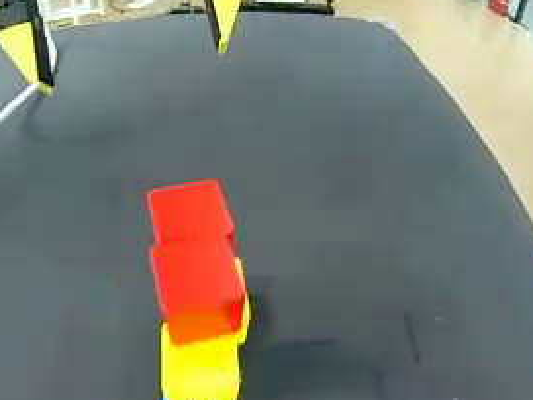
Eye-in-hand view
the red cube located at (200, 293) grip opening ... 0.030 m.
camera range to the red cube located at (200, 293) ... 0.145 m.
